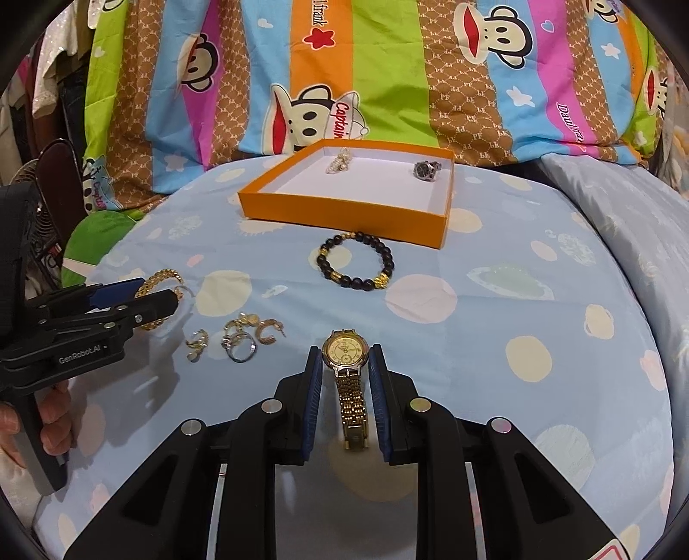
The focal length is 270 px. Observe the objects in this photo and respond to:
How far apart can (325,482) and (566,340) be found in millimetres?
176

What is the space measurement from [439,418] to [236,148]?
60.4 centimetres

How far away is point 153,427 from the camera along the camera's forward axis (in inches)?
4.75

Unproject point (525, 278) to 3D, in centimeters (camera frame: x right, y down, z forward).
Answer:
(14.4, -0.9, 18.0)

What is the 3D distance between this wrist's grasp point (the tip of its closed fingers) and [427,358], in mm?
49

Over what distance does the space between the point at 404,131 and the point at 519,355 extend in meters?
0.455

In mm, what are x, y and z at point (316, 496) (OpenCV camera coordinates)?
(-14, 97, 98)

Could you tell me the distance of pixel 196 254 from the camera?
241 millimetres

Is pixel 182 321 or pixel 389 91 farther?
pixel 389 91

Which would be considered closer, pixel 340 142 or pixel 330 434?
pixel 330 434

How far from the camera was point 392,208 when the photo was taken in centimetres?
20.1

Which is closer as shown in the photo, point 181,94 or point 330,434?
point 330,434

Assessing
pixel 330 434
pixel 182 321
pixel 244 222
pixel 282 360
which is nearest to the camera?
pixel 330 434

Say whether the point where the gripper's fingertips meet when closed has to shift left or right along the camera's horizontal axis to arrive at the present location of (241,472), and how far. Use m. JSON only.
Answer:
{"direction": "left", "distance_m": 0.025}

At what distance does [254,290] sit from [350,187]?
18.0 cm

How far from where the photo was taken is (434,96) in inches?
15.22

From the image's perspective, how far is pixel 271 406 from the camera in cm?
7.3

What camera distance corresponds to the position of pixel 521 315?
157 millimetres

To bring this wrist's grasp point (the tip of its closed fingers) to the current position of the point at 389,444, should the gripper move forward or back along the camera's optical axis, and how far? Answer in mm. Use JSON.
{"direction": "back", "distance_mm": 65}

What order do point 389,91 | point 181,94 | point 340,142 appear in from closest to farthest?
point 340,142 < point 389,91 < point 181,94

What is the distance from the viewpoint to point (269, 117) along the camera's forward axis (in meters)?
0.459

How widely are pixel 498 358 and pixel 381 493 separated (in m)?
0.101

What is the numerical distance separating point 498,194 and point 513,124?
9.22 inches

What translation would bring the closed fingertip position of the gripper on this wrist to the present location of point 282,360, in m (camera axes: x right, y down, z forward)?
(-0.039, 0.006, 0.024)

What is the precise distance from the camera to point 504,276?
0.184m

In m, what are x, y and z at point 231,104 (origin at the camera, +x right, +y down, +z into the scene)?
(-0.278, -0.450, 0.492)

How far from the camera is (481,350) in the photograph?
0.472ft
